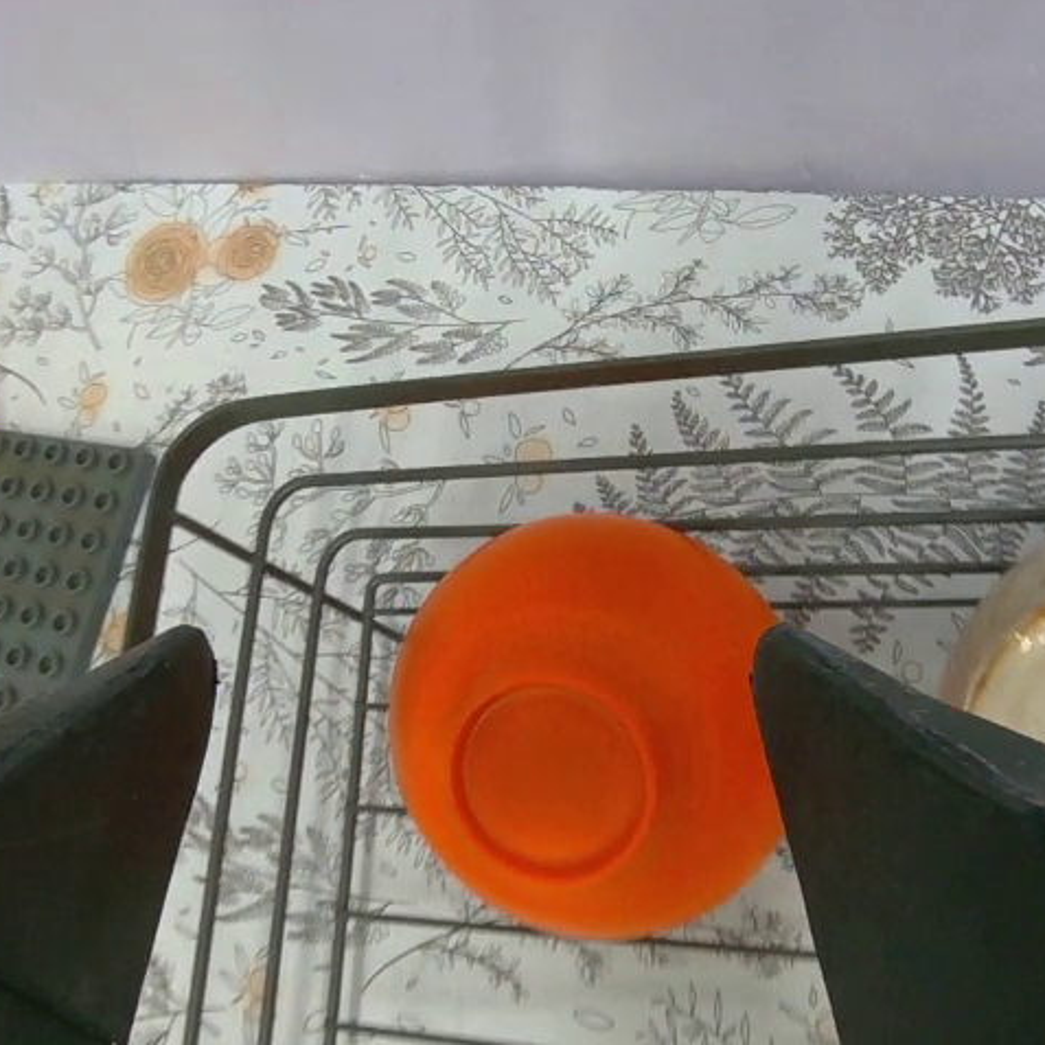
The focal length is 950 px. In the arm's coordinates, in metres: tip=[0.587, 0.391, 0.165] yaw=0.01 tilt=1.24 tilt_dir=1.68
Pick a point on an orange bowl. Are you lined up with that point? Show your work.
Orange bowl: at (577, 739)
Where the gripper would land if lowered vertically: (570, 710)
Error right in the image ≈ 0.001 m
Error up in the image ≈ -0.006 m
Image right, in the arm's axes = (cos(yaw), sin(yaw)) = (cos(0.01), sin(0.01)) = (1.000, 0.010)
Image up, in the arm's axes = (-sin(yaw), cos(yaw)) = (-0.010, 1.000)
Move = error right * image right + error up * image up = 0.001 * (1.000, 0.010) + (-0.006) * (-0.010, 1.000) = (0.001, -0.006) m
Goal = tip + move = (0.587, 0.391) + (0.001, -0.006) = (0.588, 0.385) m
Distance to move = sqrt(0.001^2 + (-0.006)^2) = 0.006 m
Lined up (within 0.02 m)? 0.006 < 0.02, so yes
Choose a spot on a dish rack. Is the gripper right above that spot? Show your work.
Dish rack: at (816, 550)
Where the gripper would land if lowered vertically: (570, 710)
Error right in the image ≈ 0.060 m
Error up in the image ≈ 0.059 m
Image right, in the arm's axes = (cos(yaw), sin(yaw)) = (cos(0.01), sin(0.01)) = (1.000, 0.010)
Image up, in the arm's axes = (-sin(yaw), cos(yaw)) = (-0.010, 1.000)
Move = error right * image right + error up * image up = 0.060 * (1.000, 0.010) + 0.059 * (-0.010, 1.000) = (0.059, 0.060) m
Goal = tip + move = (0.587, 0.391) + (0.059, 0.060) = (0.646, 0.451) m
Distance to move = sqrt(0.059^2 + 0.060^2) = 0.084 m
Lined up (within 0.02 m)? 0.084 >= 0.02, so no
